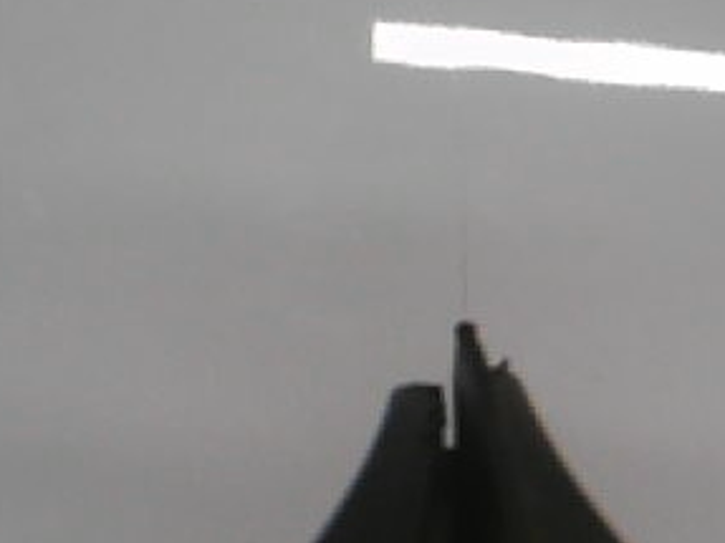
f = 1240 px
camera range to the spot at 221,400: 31cm
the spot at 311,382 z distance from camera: 31cm
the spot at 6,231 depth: 32cm
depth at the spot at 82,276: 32cm
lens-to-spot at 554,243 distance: 30cm
